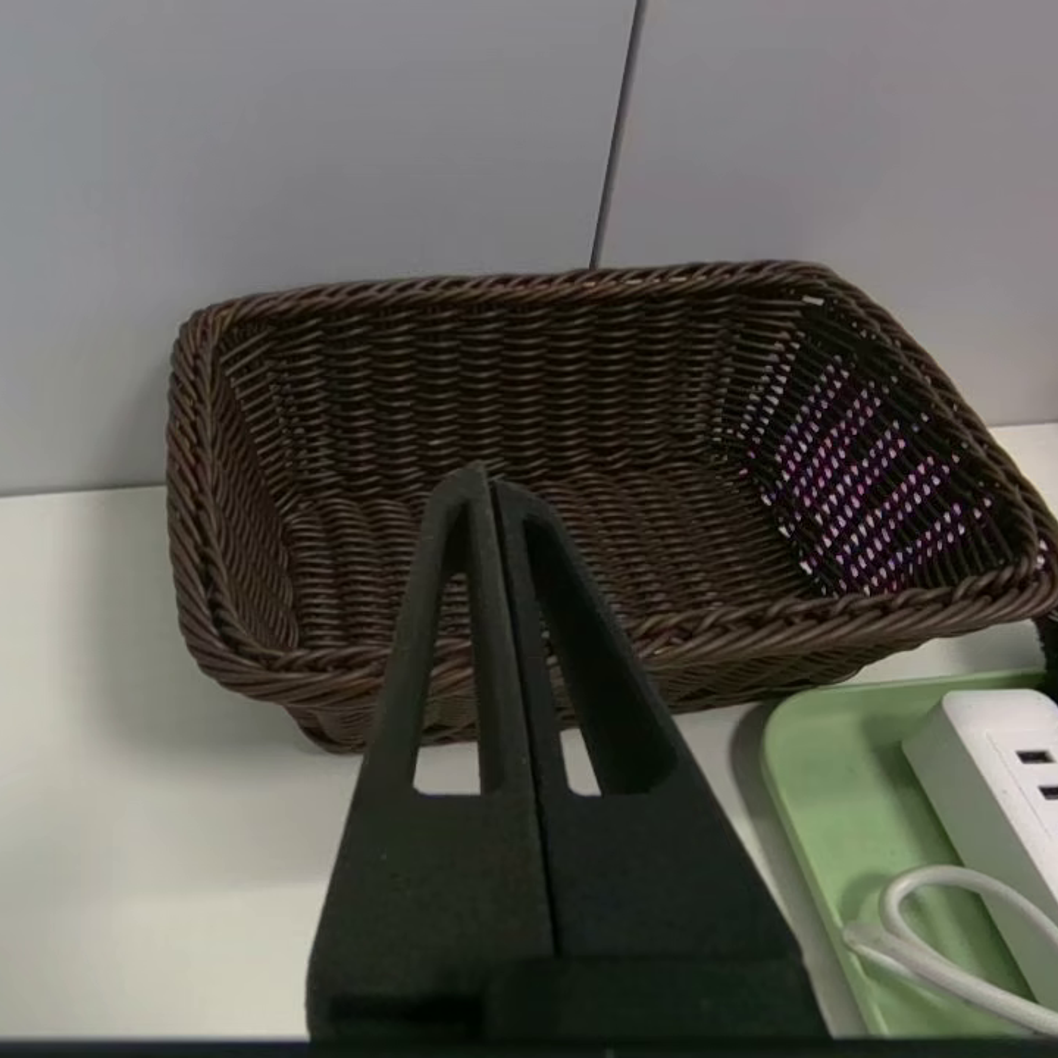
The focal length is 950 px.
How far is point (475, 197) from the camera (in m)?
0.39
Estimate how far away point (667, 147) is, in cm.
38.0
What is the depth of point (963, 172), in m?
0.40
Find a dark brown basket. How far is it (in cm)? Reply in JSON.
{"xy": [616, 443], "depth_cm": 46.1}
